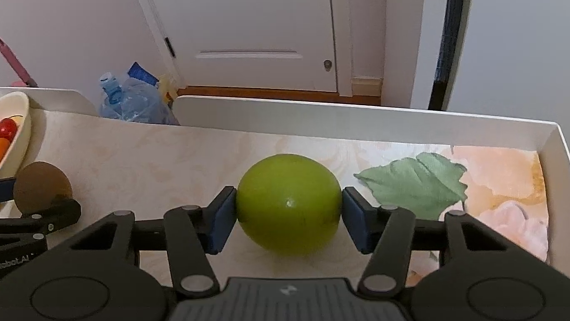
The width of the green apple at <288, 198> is 42 millimetres.
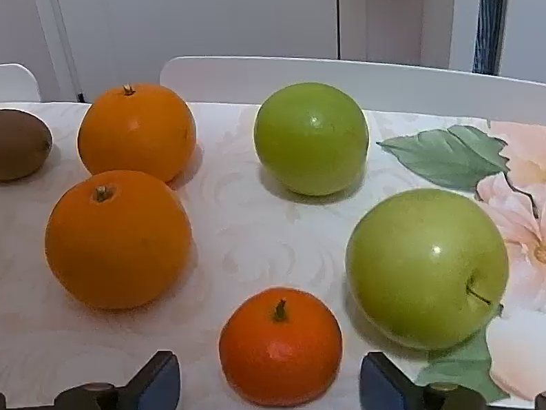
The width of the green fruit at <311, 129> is 51 millimetres.
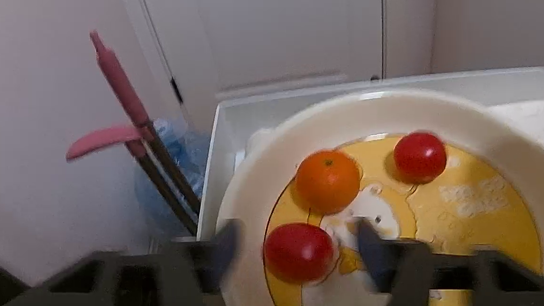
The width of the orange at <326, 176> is 36 millimetres.
